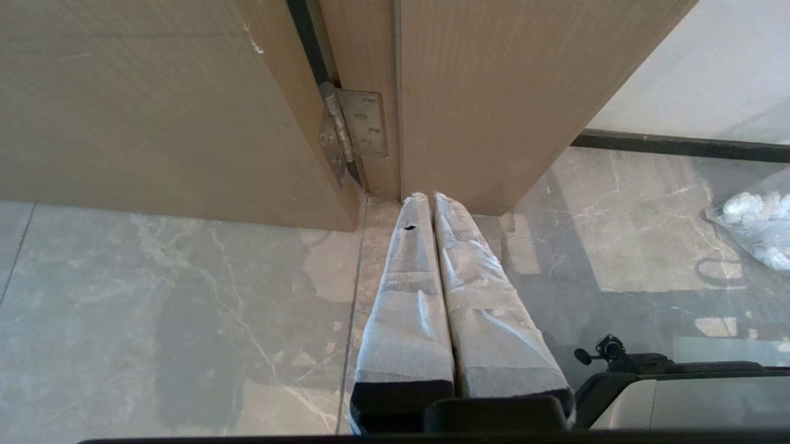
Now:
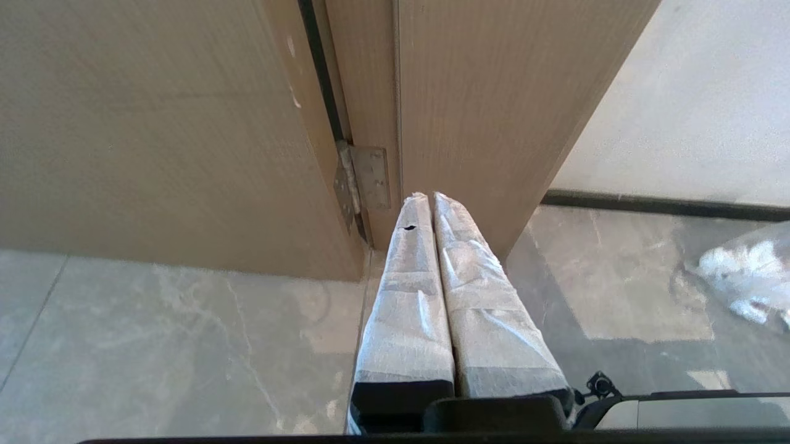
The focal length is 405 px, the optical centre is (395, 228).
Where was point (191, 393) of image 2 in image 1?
[183, 348]
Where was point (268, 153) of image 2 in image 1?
[232, 109]
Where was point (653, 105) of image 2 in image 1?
[710, 30]
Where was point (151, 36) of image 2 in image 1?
out of view
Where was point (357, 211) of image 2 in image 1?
[349, 159]
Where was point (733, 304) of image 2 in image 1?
[759, 254]
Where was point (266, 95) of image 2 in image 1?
[213, 37]
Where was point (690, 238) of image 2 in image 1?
[717, 182]
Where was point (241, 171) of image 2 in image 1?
[202, 127]
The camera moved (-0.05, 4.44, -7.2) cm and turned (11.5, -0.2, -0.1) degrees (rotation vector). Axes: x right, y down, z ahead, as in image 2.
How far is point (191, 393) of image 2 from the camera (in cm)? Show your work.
Match in image 1: (183, 348)
Lens distortion: small
Without the rotation = (183, 348) rotated by (-11.5, 0.2, 0.1) degrees = (166, 443)
Shift in y = 443 - 393 = 50 px
Pixels from centre = 443 - 228 = 215 px
Depth = (focal length * move down - pixels from centre * move ahead) / shift = (405 * 4.44 - 215 * (-7.2)) / 50 = (1798.2 - (-1548)) / 50 = 3346.2 / 50 = 66.9 cm
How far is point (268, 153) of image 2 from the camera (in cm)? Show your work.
Match in image 1: (232, 109)
Lens distortion: small
Without the rotation = (232, 109) rotated by (-11.5, 0.2, 0.1) degrees = (240, 193)
Shift in y = 193 - 153 = 40 px
Pixels from centre = 193 - 228 = -35 px
Depth = (focal length * move down - pixels from centre * move ahead) / shift = (405 * 4.44 - (-35) * (-7.2)) / 40 = (1798.2 - 252) / 40 = 1546.2 / 40 = 38.7 cm
